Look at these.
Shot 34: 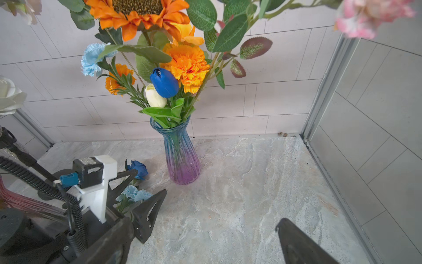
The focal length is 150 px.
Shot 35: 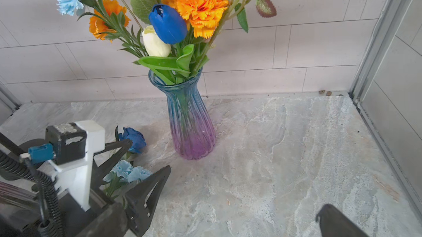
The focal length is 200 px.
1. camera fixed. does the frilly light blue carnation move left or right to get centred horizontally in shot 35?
right
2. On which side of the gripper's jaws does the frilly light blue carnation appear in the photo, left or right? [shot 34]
left
